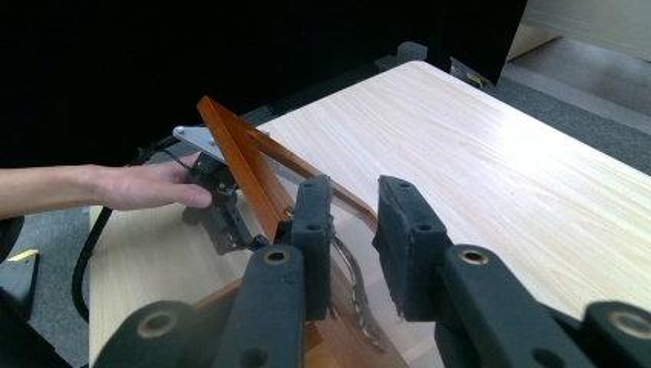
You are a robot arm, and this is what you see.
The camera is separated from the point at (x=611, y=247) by thirty-two centimetres.
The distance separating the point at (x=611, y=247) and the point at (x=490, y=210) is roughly eleven centimetres.
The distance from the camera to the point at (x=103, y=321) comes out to thirty-five centimetres.
